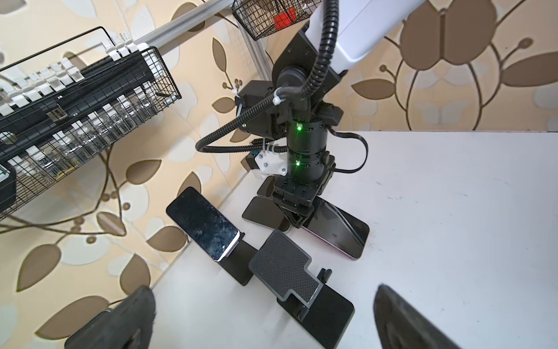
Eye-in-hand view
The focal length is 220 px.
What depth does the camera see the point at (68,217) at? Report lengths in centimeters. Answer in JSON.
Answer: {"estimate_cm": 41.9}
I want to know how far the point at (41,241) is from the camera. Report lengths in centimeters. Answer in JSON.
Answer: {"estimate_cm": 39.3}
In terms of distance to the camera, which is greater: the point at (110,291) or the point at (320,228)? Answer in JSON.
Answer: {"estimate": "point at (110,291)"}
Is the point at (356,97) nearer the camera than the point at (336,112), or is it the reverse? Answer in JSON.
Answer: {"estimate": "point at (336,112)"}
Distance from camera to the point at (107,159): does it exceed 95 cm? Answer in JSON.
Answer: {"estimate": false}
